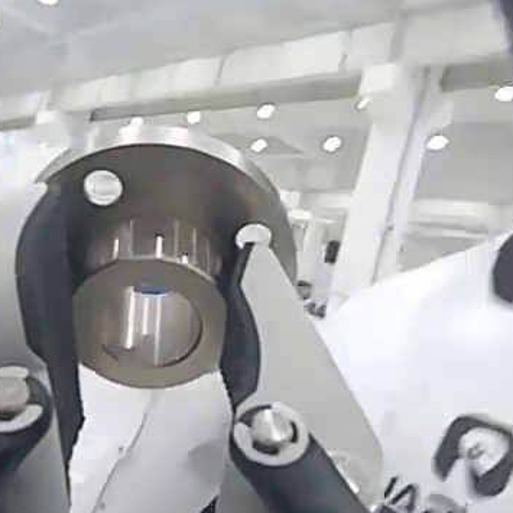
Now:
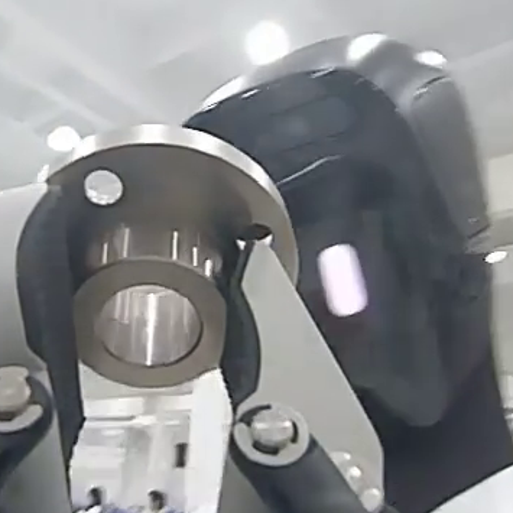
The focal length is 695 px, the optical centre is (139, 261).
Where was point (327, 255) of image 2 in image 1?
out of view
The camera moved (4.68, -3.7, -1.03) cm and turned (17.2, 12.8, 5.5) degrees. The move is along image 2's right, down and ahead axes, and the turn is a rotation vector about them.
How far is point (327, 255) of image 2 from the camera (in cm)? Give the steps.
Match in image 1: out of view, so can't triangulate
Depth: about 35.4 cm
